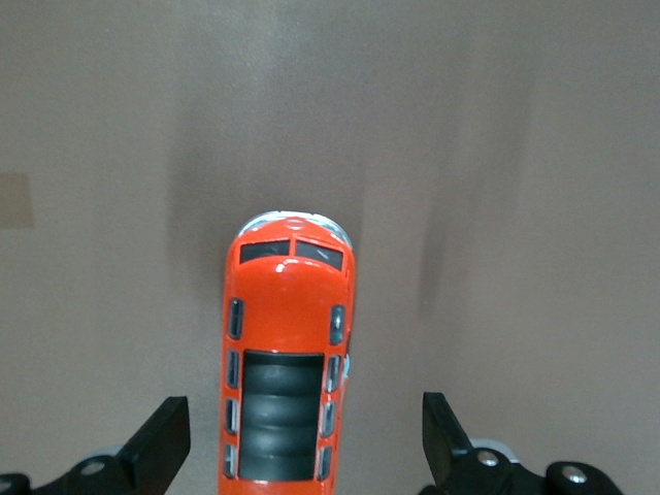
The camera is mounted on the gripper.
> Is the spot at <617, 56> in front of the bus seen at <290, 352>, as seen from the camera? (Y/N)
N
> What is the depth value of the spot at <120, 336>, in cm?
17.9
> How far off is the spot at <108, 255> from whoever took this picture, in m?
0.172
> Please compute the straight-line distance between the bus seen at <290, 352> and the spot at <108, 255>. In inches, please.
3.8
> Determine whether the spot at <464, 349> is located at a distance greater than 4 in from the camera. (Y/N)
Y
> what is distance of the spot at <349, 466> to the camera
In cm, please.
20.0
